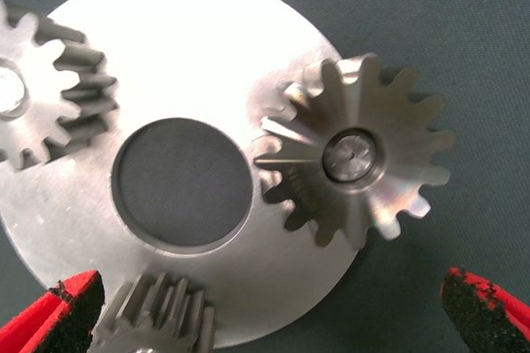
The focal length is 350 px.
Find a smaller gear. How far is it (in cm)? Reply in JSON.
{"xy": [25, 82], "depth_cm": 9.0}
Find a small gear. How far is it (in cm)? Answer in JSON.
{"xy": [352, 158], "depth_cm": 9.5}
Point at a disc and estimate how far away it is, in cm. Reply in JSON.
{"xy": [204, 48], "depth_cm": 11.3}
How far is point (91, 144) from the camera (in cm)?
12.1
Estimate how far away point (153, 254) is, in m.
0.134
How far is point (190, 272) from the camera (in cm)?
13.6
